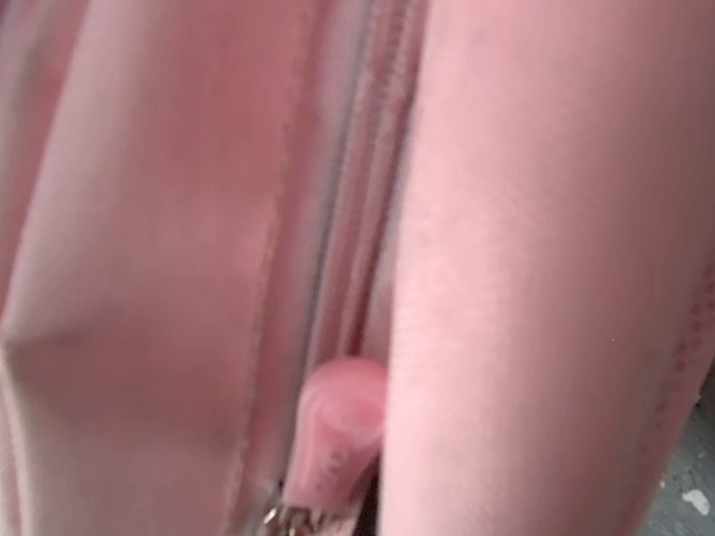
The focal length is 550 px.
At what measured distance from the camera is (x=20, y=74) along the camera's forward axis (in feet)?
0.232

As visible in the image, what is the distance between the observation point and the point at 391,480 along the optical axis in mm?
80

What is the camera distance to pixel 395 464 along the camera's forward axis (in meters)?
0.080

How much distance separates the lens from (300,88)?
0.214 feet

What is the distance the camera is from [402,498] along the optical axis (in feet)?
0.255

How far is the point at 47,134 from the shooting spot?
0.236ft
